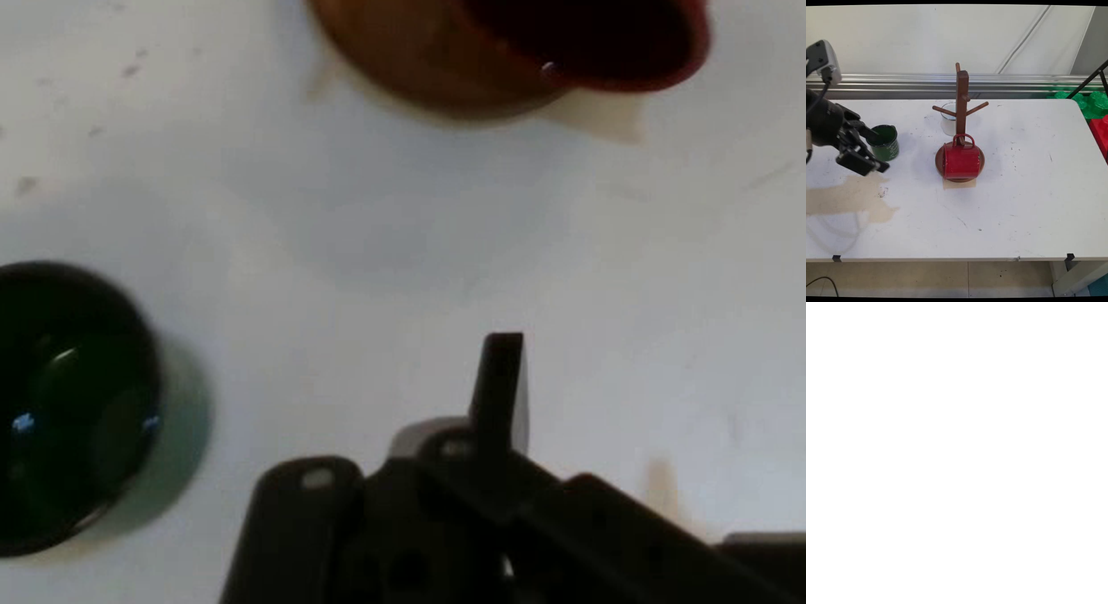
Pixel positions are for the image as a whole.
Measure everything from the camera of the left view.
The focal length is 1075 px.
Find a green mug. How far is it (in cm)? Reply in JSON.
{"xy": [63, 400], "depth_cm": 41.1}
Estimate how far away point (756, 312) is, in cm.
42.6
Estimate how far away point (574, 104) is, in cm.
45.4
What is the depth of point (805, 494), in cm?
40.4
